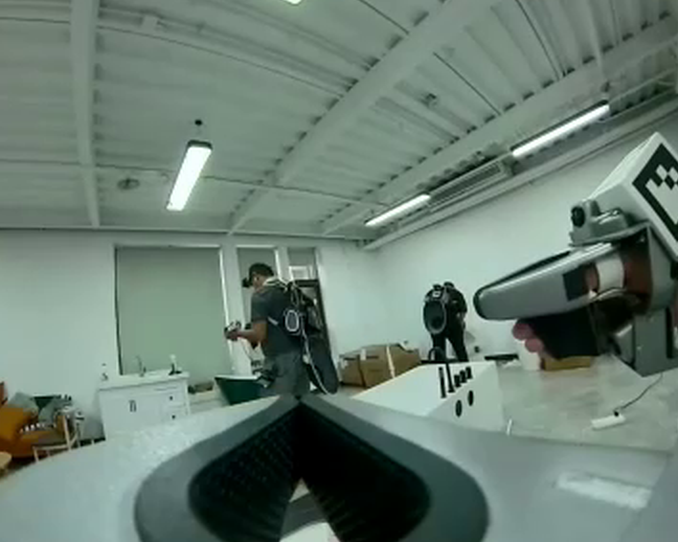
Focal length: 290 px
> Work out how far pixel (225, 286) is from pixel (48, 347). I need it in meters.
2.509 meters
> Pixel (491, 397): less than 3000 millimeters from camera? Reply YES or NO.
YES
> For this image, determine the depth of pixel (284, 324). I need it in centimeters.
203.2 centimeters
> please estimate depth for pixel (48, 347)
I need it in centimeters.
229.3 centimeters
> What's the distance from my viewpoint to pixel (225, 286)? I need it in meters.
4.079 meters
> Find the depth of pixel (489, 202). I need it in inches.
174.7 inches
